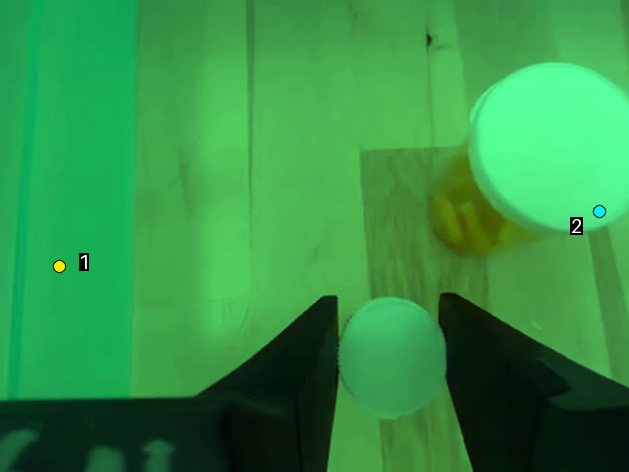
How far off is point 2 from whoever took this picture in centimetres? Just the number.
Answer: 9.7
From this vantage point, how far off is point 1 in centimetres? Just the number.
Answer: 16.6
